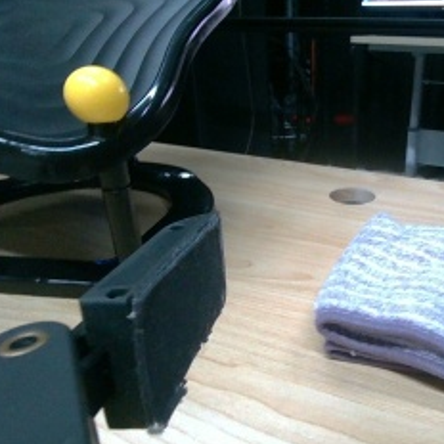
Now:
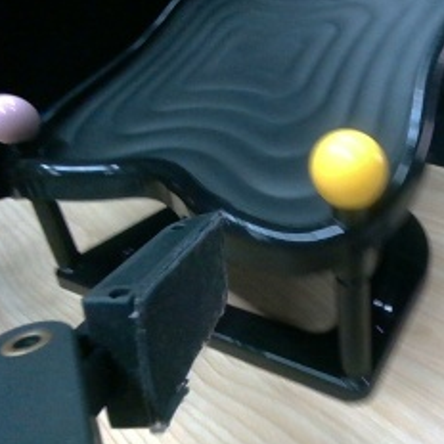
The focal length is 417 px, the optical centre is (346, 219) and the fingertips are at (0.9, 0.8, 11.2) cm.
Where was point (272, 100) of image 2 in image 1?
[39, 68]
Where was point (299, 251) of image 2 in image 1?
[62, 160]
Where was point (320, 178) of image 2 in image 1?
[70, 98]
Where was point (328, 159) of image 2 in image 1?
[76, 84]
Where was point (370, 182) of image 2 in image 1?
[113, 102]
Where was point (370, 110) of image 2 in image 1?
[128, 70]
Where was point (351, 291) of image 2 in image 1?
[118, 198]
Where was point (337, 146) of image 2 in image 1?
[84, 76]
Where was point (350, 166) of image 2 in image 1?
[94, 88]
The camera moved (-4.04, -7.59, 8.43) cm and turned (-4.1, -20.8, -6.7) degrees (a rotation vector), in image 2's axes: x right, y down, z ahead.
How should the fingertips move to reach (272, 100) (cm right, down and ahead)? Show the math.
Match in image 1: (39, 68)
Lens distortion: small
Without the rotation = (39, 68) rotated by (4.1, 20.8, 6.7) degrees = (242, 38)
Disparity in y = 38 - 100 = -62 px
Pixels from centre = 38 - 219 = -181 px
Depth = (focal length * move down - pixels from centre * move ahead) / disparity = (417 * (-7.59) - (-181) * 8.43) / (-62) = (-3165.03 - (-1525.83)) / (-62) = -1639.2 / (-62) = 26.4 cm
Right of the camera = (x - centre x) * depth / focal length = (272 - 346) * 26.4 / 417 = -4.7 cm
Down from the camera = (y - centre y) * depth / focal length = (100 - 219) * 26.4 / 417 = -7.5 cm
From the fingertips = (right, down, depth) - fingertips = (-4.7, -7.5, 26.4) - (0.9, 0.8, 11.2) = (-5.6, -8.3, 15.2) cm
Would the fingertips close on that exact spot? no
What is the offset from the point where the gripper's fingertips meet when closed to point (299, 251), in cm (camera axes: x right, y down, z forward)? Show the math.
Match in image 1: (62, 160)
Lens distortion: small
Without the rotation = (62, 160) rotated by (4.1, 20.8, 6.7) degrees = (252, 120)
Disparity in y = 120 - 251 = -131 px
Pixels from centre = 120 - 219 = -99 px
Depth = (focal length * move down - pixels from centre * move ahead) / disparity = (417 * (-7.59) - (-99) * 8.43) / (-131) = (-3165.03 - (-834.57)) / (-131) = -2330.46 / (-131) = 17.8 cm
Right of the camera = (x - centre x) * depth / focal length = (299 - 346) * 17.8 / 417 = -2.0 cm
Down from the camera = (y - centre y) * depth / focal length = (251 - 219) * 17.8 / 417 = 1.4 cm
From the fingertips = (right, down, depth) - fingertips = (-2.0, 1.4, 17.8) - (0.9, 0.8, 11.2) = (-2.9, 0.6, 6.6) cm
Would the fingertips close on that exact spot? no
